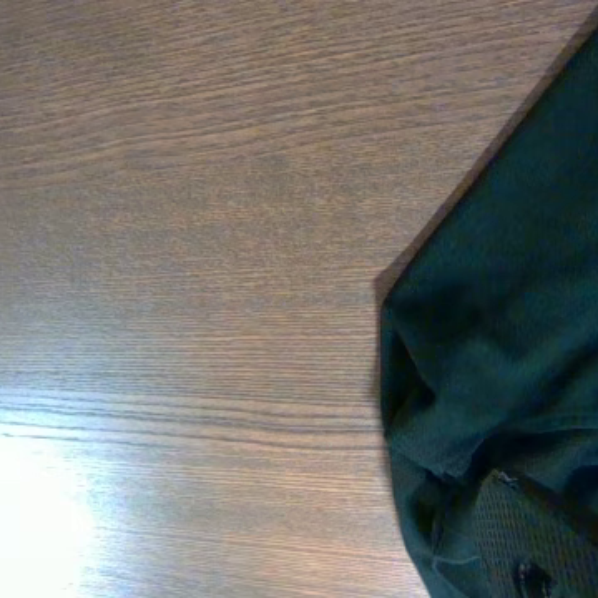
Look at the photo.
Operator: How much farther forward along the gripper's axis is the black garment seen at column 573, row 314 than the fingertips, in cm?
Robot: 15.0 cm
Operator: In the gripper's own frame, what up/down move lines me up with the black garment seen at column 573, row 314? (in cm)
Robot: Down by 3.8 cm
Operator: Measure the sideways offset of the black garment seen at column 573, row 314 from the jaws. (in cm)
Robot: Right by 15.8 cm
